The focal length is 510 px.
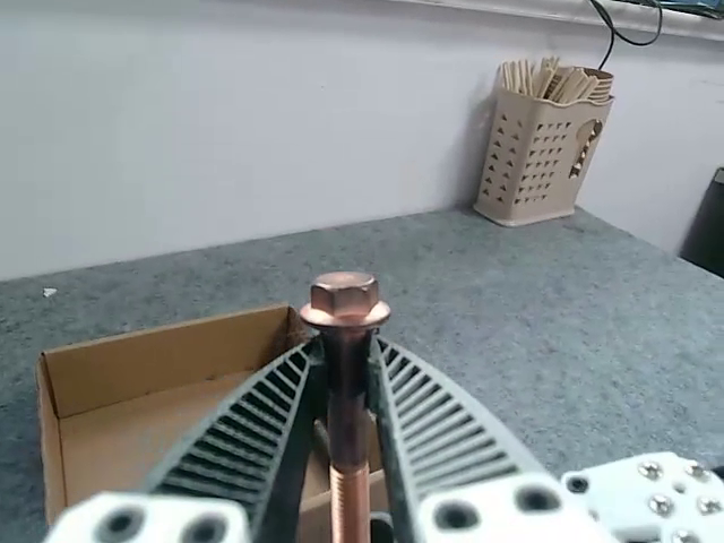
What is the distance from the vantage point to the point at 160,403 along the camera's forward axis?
326 millimetres

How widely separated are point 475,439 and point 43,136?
1.349 feet

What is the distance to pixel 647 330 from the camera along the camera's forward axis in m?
0.481

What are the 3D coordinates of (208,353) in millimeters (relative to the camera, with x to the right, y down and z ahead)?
(-103, 56, 343)

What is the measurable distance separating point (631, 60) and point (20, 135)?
0.617m

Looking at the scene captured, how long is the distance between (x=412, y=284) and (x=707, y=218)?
2.210 feet

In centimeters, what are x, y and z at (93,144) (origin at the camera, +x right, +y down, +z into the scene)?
(-21.0, -9.9, 40.1)

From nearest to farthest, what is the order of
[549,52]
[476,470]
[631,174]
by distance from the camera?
[476,470] < [549,52] < [631,174]

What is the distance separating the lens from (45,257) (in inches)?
16.79

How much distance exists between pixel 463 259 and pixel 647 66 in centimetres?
32.9

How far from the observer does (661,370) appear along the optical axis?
0.430 m

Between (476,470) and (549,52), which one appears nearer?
(476,470)

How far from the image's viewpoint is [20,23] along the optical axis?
13.29 inches

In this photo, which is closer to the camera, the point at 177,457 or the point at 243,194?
the point at 177,457

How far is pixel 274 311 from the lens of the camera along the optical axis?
0.354 meters

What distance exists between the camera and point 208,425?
0.096 meters

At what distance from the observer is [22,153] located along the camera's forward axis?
379 mm

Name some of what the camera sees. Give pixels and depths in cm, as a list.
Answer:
- copper bolt (343, 306): 11.3 cm
